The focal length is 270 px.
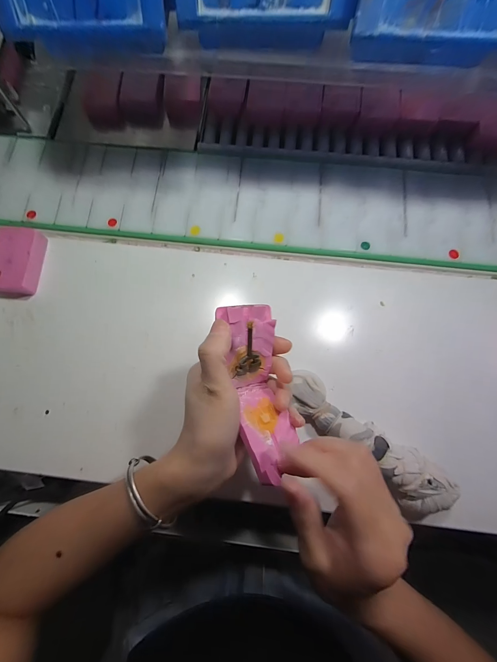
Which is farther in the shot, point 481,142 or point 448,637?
point 481,142

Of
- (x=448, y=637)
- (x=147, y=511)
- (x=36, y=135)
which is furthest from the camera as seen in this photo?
(x=36, y=135)

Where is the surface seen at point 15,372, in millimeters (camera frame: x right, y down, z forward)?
(-246, 45, 266)

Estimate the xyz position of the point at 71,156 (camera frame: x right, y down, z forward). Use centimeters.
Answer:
(-21.9, -21.0, 33.6)

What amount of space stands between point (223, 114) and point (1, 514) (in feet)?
1.75

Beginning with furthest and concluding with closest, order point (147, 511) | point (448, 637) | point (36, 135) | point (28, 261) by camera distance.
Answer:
point (36, 135), point (28, 261), point (448, 637), point (147, 511)

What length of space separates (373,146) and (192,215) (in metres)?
0.24

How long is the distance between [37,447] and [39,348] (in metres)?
0.10

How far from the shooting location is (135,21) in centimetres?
20.3

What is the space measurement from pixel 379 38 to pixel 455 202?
20.0 centimetres

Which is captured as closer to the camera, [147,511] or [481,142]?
[147,511]

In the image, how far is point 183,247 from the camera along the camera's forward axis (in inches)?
12.55

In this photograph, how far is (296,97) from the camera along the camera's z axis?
356 millimetres

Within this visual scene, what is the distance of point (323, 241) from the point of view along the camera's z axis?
31.5 cm

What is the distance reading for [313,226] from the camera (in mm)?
320

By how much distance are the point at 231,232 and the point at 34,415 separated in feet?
0.93

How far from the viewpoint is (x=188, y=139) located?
358 mm

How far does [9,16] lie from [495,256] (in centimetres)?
47.9

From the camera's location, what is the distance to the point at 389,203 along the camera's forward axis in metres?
0.33

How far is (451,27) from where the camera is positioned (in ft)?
0.68

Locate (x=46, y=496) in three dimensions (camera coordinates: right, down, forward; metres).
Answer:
(-0.231, 0.190, 0.279)

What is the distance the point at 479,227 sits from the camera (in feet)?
1.07
